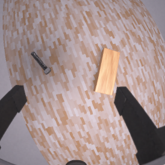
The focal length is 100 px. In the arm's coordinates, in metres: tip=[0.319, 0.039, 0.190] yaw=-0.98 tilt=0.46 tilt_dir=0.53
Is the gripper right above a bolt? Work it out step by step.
Bolt: pixel (41, 63)
Where the gripper would land: (72, 86)
Error right in the image ≈ -0.105 m
Error up in the image ≈ 0.073 m
Image right, in the arm's axes = (cos(yaw), sin(yaw)) = (cos(-0.98), sin(-0.98)) = (0.557, -0.830)
Image up, in the arm's axes = (-sin(yaw), cos(yaw)) = (0.830, 0.557)
Move = error right × image right + error up × image up = -0.105 × (0.557, -0.830) + 0.073 × (0.830, 0.557) = (0.002, 0.128) m
Target = tip + move = (0.319, 0.039) + (0.002, 0.128) = (0.321, 0.167) m
Length of the move = √(0.002² + 0.128²) = 0.128 m
Lined up (within 0.02 m)? 0.128 ≥ 0.02, so no
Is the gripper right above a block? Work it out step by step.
Block: pixel (106, 71)
Where the gripper would land: (72, 86)
Error right in the image ≈ 0.104 m
Error up in the image ≈ 0.047 m
Image right, in the arm's axes = (cos(yaw), sin(yaw)) = (cos(-0.98), sin(-0.98)) = (0.557, -0.830)
Image up, in the arm's axes = (-sin(yaw), cos(yaw)) = (0.830, 0.557)
Move = error right × image right + error up × image up = 0.104 × (0.557, -0.830) + 0.047 × (0.830, 0.557) = (0.097, -0.060) m
Target = tip + move = (0.319, 0.039) + (0.097, -0.060) = (0.416, -0.021) m
Length of the move = √(0.097² + (-0.060)²) = 0.114 m
Lined up (within 0.02 m)? 0.114 ≥ 0.02, so no
